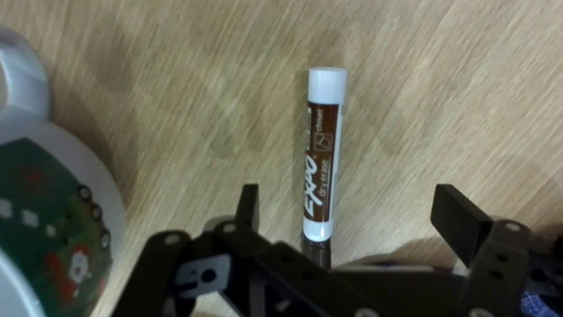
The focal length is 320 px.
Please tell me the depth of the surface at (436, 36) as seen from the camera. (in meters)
About 0.148 meters
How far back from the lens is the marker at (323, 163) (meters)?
About 0.156 meters
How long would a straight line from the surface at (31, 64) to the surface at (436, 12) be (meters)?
About 0.171 meters
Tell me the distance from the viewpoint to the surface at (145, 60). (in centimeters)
About 14.6 centimeters
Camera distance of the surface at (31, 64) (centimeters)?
About 12.7 centimeters
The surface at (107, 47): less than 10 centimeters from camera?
No
